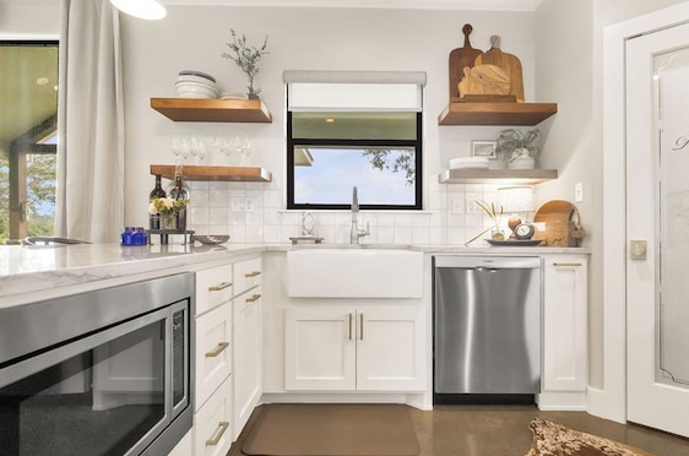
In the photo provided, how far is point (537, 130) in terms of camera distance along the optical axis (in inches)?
108

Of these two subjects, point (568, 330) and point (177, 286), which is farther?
point (568, 330)

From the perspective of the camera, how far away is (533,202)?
9.02 ft

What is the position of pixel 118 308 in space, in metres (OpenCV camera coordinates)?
(-0.48, 0.17, 0.81)

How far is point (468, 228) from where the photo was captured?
2.84 meters

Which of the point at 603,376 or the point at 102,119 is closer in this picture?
the point at 603,376

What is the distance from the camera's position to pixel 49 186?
298cm

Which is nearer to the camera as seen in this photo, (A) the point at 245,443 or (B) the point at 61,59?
(A) the point at 245,443

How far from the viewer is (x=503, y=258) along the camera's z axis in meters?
2.14

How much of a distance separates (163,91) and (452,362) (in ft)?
9.07

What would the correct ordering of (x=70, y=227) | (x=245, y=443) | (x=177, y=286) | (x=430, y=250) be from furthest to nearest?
(x=70, y=227), (x=430, y=250), (x=245, y=443), (x=177, y=286)

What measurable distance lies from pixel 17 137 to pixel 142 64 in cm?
114

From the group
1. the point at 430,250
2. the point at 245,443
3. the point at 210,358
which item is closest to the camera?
the point at 210,358

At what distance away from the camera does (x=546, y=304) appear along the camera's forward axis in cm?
213

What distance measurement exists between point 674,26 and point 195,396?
2749 millimetres

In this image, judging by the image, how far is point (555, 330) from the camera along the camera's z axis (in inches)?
83.6

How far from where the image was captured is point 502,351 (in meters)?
2.13

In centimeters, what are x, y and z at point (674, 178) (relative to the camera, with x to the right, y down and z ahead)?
(170, -25, 188)

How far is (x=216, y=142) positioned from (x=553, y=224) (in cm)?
236

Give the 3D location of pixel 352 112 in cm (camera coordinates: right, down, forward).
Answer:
(7, -91, 294)

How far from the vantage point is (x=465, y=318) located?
214 cm

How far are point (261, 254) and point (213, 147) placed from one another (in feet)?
3.50

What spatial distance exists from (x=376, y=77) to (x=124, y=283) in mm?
2431
